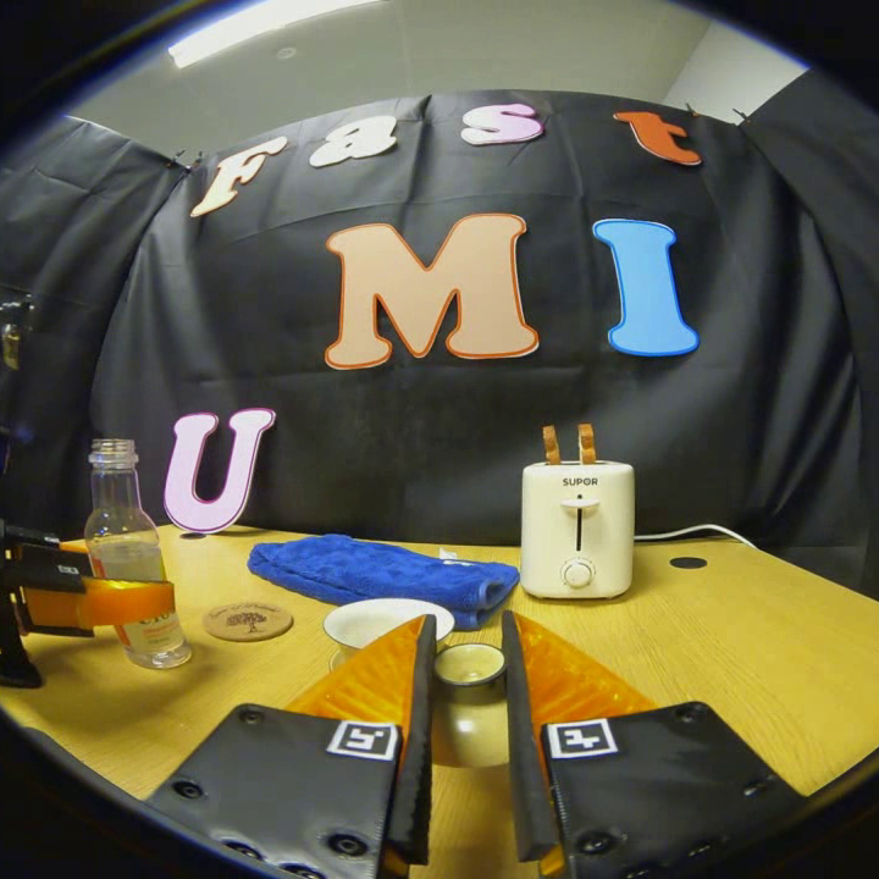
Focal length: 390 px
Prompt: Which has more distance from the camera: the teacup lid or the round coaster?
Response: the round coaster

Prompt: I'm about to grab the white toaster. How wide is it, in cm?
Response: 12.7 cm

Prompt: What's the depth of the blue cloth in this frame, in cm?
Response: 45.1 cm

